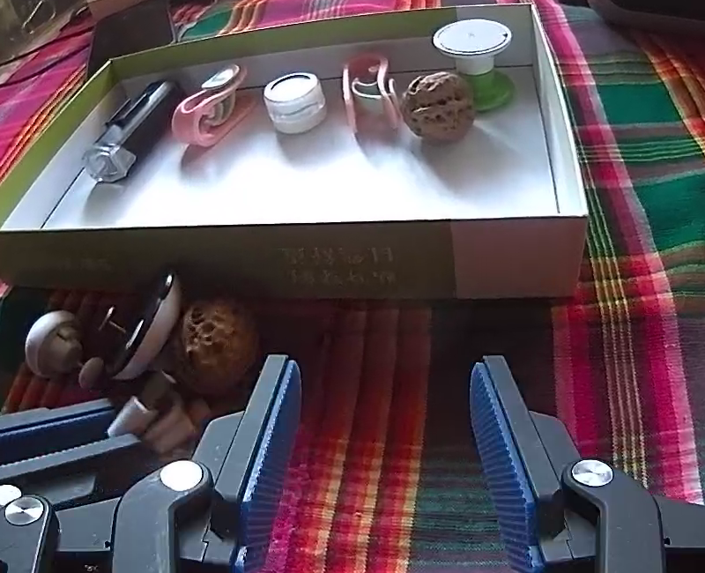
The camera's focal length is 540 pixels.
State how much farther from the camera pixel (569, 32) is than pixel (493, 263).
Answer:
about 11.3 centimeters
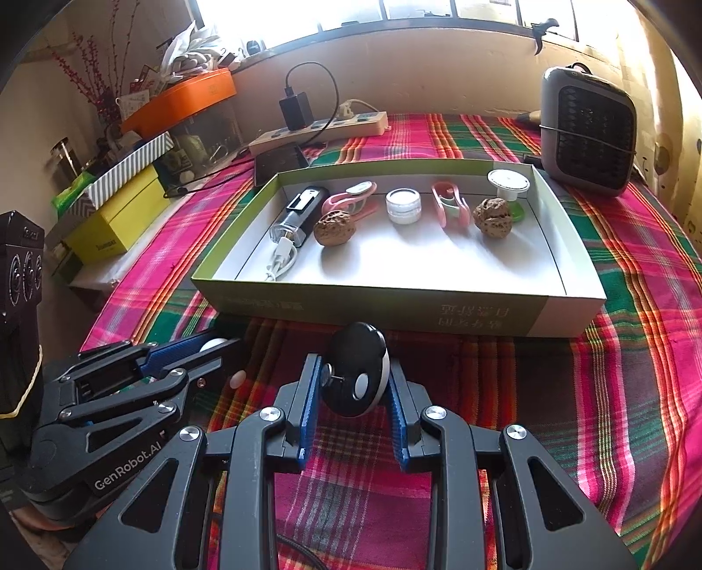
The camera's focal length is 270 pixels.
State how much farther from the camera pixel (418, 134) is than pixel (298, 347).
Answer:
about 19.8 centimeters
